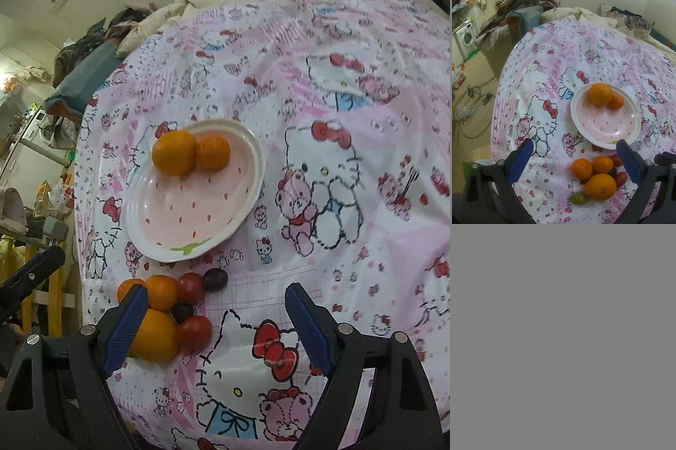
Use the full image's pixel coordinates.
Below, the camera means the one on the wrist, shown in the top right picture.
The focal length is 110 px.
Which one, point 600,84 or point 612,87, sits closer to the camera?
point 600,84

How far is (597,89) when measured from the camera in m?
0.253

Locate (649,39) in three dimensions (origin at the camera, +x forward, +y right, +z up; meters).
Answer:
(0.632, 0.866, 0.762)

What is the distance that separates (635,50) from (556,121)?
0.569 m

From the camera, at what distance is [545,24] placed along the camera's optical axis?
1.218 ft

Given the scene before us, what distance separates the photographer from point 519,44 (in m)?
0.301

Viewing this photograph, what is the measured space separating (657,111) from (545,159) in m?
0.379

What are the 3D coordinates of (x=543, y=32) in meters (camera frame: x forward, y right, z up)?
(0.347, -0.094, 0.327)

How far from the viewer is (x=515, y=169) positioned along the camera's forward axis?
0.070 meters

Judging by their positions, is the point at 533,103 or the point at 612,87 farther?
the point at 612,87

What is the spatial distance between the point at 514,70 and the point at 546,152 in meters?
0.278

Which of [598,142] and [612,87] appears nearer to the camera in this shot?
[598,142]

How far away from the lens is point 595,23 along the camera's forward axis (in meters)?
0.539

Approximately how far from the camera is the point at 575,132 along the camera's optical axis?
239mm

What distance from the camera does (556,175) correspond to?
18.4 centimetres

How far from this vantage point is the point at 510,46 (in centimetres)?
51.0

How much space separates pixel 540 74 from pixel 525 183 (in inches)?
10.95
